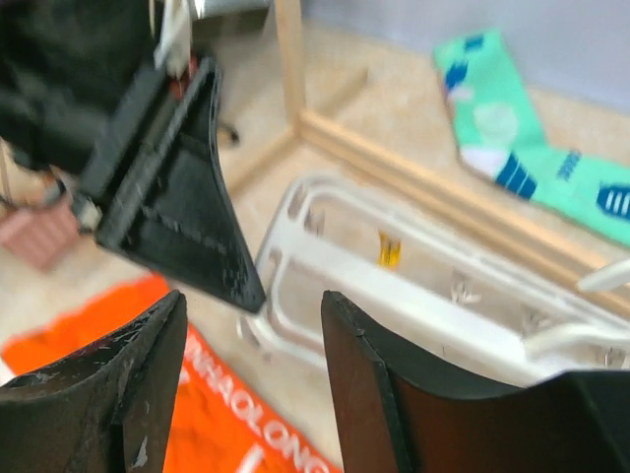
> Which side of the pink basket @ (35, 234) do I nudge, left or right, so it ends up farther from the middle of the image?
right
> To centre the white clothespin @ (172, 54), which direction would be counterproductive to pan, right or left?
right
